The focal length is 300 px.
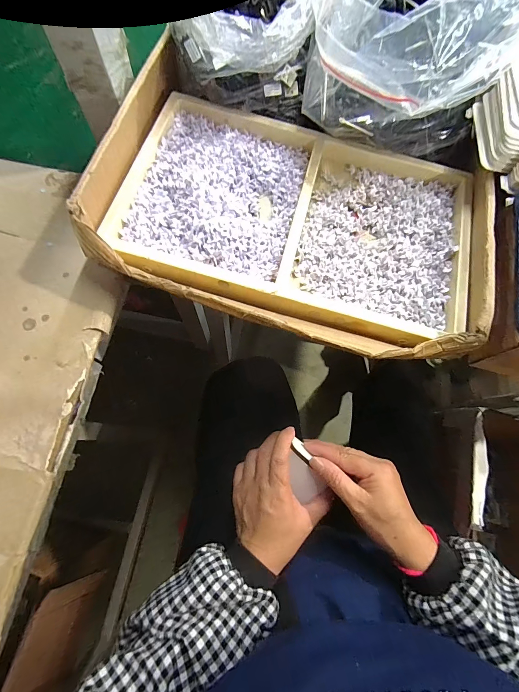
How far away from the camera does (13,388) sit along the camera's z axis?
24.4 cm

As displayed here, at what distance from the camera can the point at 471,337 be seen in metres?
0.24

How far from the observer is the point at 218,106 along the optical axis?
311 mm

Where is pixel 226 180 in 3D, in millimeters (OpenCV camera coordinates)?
(-31, -156, 283)

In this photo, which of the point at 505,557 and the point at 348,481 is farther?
the point at 505,557

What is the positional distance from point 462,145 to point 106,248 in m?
0.37

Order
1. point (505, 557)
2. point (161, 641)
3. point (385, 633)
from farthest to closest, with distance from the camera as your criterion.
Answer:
point (505, 557), point (161, 641), point (385, 633)

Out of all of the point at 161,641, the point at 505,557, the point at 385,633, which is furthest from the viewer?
the point at 505,557

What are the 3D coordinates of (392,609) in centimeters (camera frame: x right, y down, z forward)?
(12.3, 24.3, 27.7)

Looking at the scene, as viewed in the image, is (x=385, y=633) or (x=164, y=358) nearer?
(x=385, y=633)

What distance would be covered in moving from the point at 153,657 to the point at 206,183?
401 millimetres

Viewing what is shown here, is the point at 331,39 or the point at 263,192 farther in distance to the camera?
the point at 263,192

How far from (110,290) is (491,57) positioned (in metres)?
0.35

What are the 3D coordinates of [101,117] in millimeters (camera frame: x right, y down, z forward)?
(-145, -211, 277)

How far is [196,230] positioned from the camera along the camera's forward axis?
261 millimetres

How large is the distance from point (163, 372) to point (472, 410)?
87.0cm

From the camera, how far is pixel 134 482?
2.931ft

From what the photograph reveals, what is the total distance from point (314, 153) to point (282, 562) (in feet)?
1.34

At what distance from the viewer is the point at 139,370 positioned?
977 mm

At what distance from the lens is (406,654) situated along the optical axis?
204mm

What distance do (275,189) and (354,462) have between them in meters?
0.28

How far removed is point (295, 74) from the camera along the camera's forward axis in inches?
11.45

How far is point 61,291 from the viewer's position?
0.27m
